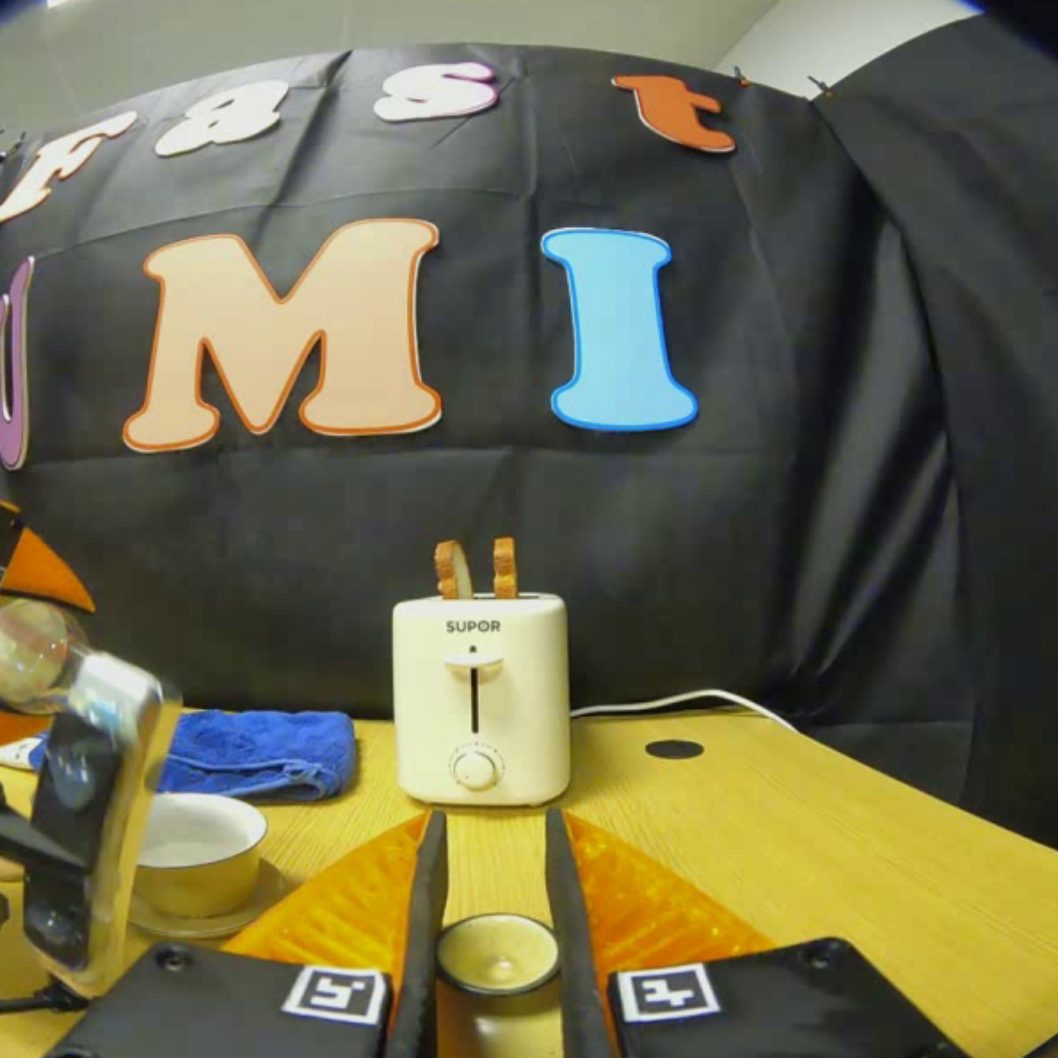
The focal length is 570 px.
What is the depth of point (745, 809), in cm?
35.6
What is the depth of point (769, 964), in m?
0.06
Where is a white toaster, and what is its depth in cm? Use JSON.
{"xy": [480, 697], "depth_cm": 38.7}
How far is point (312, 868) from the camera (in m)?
0.29
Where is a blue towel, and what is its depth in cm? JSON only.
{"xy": [244, 756], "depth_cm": 41.7}
